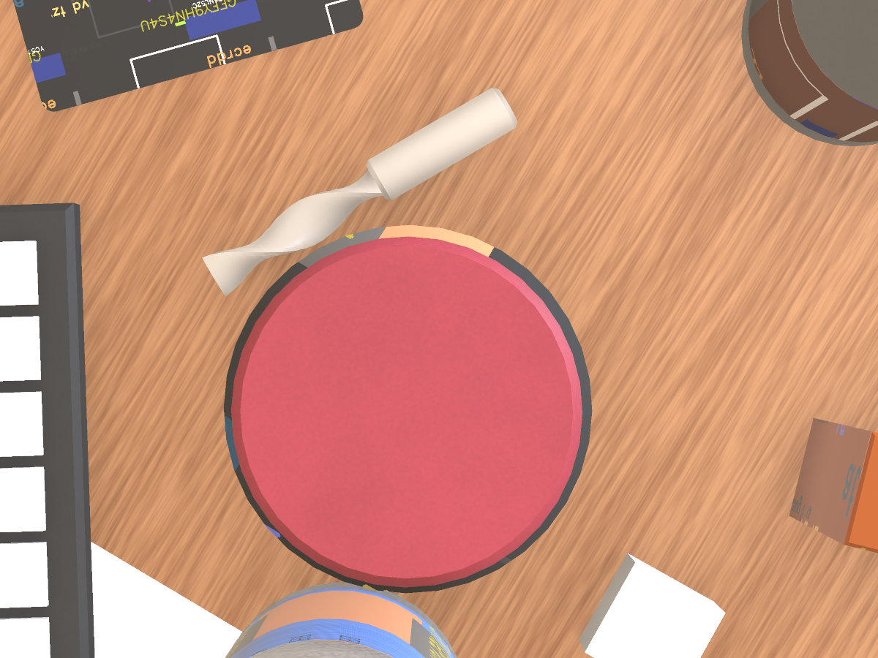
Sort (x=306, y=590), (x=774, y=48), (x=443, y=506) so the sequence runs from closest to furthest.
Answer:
(x=443, y=506), (x=774, y=48), (x=306, y=590)

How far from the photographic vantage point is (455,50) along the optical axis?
2.085 feet

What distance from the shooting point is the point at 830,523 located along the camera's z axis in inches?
22.51

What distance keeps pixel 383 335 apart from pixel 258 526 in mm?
153

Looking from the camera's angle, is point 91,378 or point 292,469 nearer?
point 292,469

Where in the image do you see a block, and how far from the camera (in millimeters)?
(650, 617), 610 millimeters

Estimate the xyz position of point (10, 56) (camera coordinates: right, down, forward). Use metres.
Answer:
(-0.111, -0.070, 0.636)

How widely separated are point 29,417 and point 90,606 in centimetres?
5.2

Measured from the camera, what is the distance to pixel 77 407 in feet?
2.043

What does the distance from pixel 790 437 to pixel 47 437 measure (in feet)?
0.623

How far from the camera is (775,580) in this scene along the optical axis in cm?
63.5

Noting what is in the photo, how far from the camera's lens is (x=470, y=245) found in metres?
0.513

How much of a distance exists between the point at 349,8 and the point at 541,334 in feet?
0.554

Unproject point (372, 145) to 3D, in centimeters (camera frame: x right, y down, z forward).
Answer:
(-1.7, -4.8, 63.6)

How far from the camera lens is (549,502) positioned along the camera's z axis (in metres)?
0.495

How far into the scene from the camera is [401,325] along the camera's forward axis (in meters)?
0.495

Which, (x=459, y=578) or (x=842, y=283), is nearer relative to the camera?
(x=459, y=578)

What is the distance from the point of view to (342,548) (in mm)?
495
